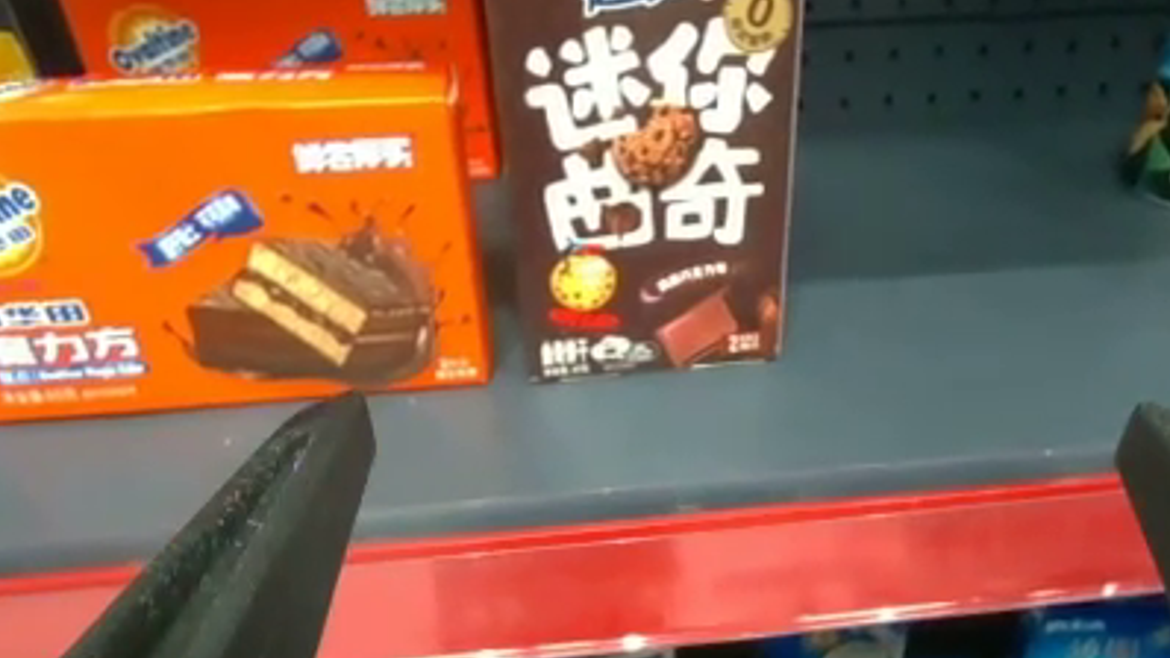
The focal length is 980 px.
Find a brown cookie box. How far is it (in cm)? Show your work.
Position in the image: (648, 160)
Endpoints: (507, 163), (789, 163)
Size in the image = 789 - 507 = 282 px
Real size ≈ 8.8 cm
Depth = focal length · real size / size in the image = 980 · 8.8 / 282 = 30.6 cm
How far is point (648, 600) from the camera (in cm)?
29.8
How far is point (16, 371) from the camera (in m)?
0.31
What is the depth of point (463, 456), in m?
0.31
